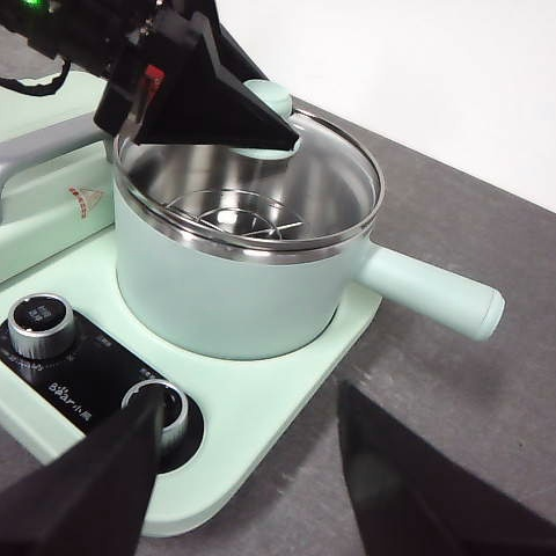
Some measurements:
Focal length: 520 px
To reach the small steamer @ 218,291, the hand has to go left.
The approach-axis offset between the TCP and the small steamer @ 218,291 is 15 cm.
